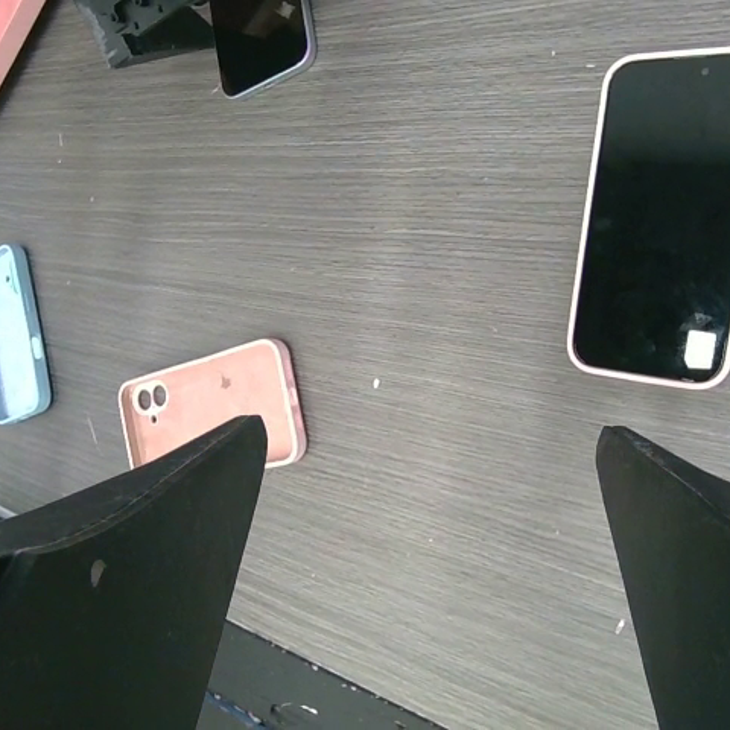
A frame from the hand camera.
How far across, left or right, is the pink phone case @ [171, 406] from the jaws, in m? That's 0.195 m to the left.
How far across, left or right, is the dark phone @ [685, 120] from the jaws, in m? That's 0.113 m to the right.
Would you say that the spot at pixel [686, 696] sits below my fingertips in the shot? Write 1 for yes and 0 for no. 1.
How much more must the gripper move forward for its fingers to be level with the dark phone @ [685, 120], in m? The dark phone @ [685, 120] is 0.174 m ahead.
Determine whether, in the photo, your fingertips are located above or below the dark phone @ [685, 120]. In the photo, the fingertips are below the dark phone @ [685, 120].
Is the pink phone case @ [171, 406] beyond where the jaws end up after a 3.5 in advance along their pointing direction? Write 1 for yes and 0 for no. 1
